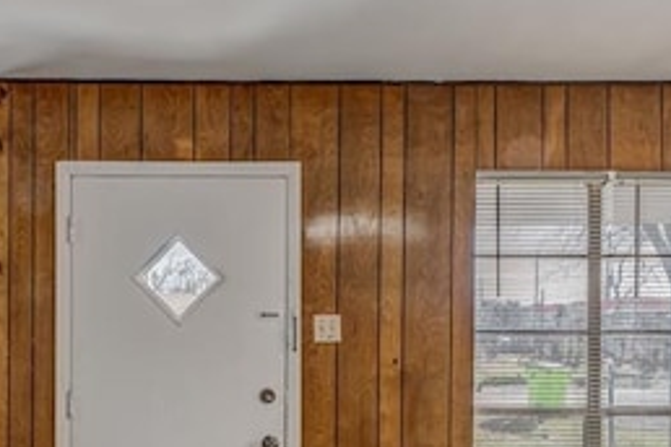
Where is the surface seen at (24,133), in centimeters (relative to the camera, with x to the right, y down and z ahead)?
(-131, -38, 342)

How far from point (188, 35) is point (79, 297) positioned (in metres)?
1.15

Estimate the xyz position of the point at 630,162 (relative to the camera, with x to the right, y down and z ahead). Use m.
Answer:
(1.21, -0.23, 3.89)

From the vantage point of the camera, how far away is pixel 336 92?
146 inches

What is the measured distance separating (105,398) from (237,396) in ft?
1.83

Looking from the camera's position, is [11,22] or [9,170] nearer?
[11,22]

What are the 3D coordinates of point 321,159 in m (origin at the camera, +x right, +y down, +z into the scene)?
(-0.08, -0.26, 3.66)

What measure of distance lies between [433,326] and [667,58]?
1.35 meters

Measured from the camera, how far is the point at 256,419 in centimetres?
345

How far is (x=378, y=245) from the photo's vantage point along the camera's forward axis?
12.1 ft

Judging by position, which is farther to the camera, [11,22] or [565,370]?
[565,370]

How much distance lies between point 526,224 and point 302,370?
114 centimetres

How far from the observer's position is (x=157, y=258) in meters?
3.46

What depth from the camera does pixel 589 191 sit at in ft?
12.6

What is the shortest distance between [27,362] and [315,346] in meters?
1.22

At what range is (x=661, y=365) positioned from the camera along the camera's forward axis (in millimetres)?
3834

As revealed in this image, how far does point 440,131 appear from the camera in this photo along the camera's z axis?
3784mm

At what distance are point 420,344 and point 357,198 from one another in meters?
0.67

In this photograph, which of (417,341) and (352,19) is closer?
(352,19)

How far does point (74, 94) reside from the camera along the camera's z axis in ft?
11.4

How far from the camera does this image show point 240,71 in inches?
138
